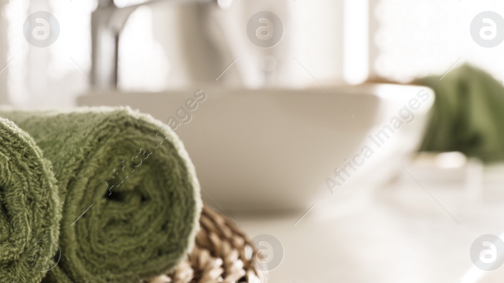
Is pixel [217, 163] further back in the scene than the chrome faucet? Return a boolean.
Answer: False
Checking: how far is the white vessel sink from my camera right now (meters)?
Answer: Approximately 0.911 metres.
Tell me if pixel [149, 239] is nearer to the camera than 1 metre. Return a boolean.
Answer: True
